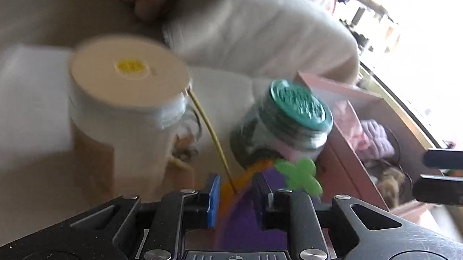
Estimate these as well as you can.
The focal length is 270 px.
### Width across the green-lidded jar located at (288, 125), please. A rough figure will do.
Close to 7 cm.

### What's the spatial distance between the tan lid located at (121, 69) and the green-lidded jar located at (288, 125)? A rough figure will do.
About 13 cm.

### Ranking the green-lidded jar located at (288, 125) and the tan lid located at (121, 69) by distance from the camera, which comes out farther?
The more distant is the green-lidded jar.

